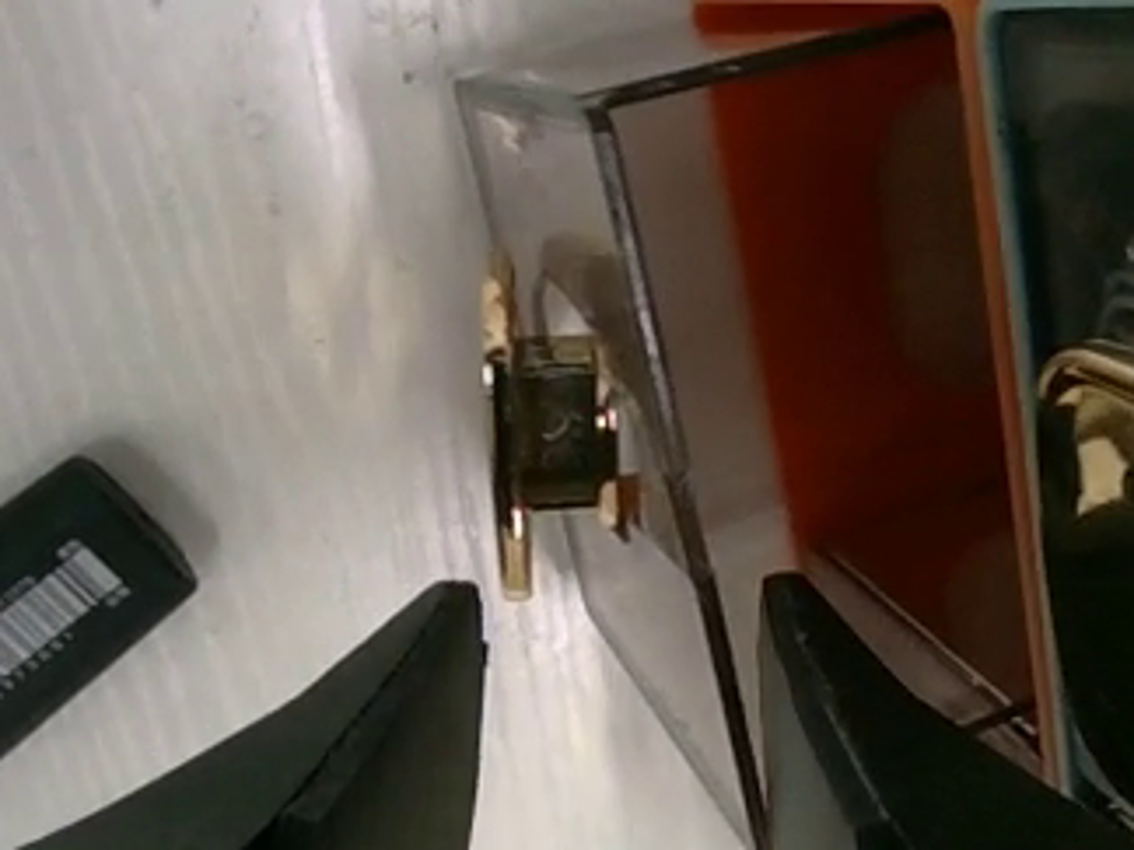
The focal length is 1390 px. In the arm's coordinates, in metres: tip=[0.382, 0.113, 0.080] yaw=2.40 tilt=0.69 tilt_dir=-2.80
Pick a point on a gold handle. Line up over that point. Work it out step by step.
Gold handle: at (540, 438)
Where the gripper would land: (496, 469)
Offset right in the picture: about -0.005 m, ignoring height (the point only appears right of the landing spot because of the viewpoint)
Offset up in the picture: about 0.017 m
Picture right, in the arm's axes = (cos(yaw), sin(yaw)) = (cos(2.40), sin(2.40)) = (-0.737, 0.675)
Picture up, in the arm's axes = (-sin(yaw), cos(yaw)) = (-0.675, -0.737)
Move = offset right * picture right + offset up * picture up = -0.005 * (-0.737, 0.675) + 0.017 * (-0.675, -0.737) = (-0.008, -0.016) m
New position = tip + move = (0.382, 0.113) + (-0.008, -0.016) = (0.374, 0.097) m
Length of the move = sqrt((-0.008)^2 + (-0.016)^2) = 0.018 m
Lined up to begin with (within 0.02 m)? 0.018 < 0.02, so yes
